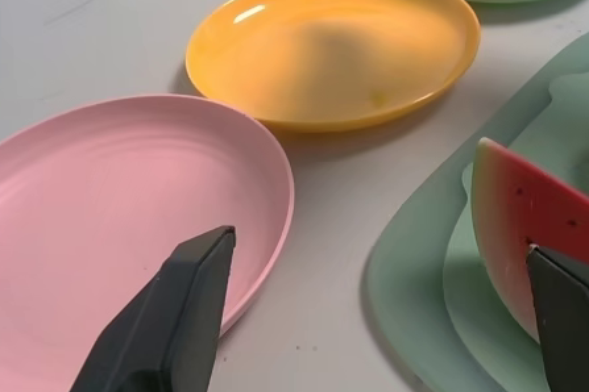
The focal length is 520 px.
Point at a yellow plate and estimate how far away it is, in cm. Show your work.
Position in the image: (326, 50)
Endpoints: (187, 51), (476, 51)
Size in the image = 476 − 187 = 289 px
Physical size ≈ 19.1 cm
Depth = focal length × physical size ÷ size in the image = 520 × 19.1 ÷ 289 = 34.4 cm
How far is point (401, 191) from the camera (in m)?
0.27
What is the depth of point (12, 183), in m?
0.28
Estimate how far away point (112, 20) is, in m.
0.44
